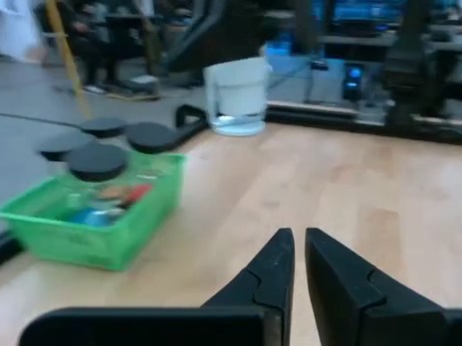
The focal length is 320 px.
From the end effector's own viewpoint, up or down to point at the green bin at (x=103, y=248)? Down, in the image.
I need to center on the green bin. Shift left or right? I'm going with left.
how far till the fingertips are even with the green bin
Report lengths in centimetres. The green bin: 13.2 centimetres.
